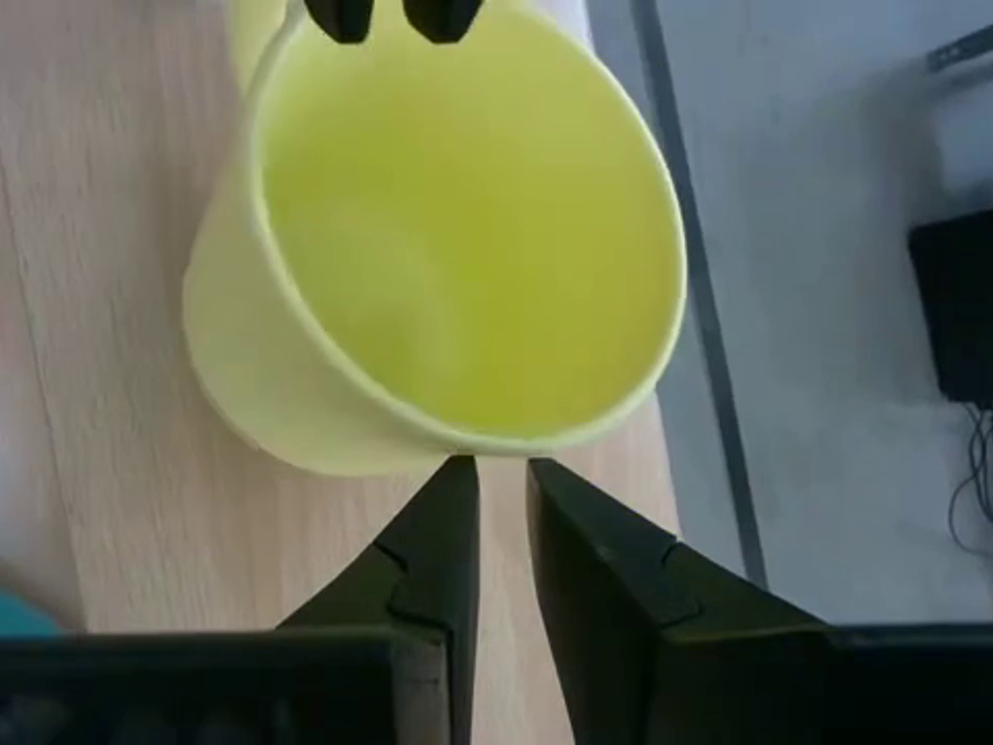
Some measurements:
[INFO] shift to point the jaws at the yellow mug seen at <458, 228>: left by 1.0 centimetres, up by 3.1 centimetres
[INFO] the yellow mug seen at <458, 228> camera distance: 15.9 centimetres
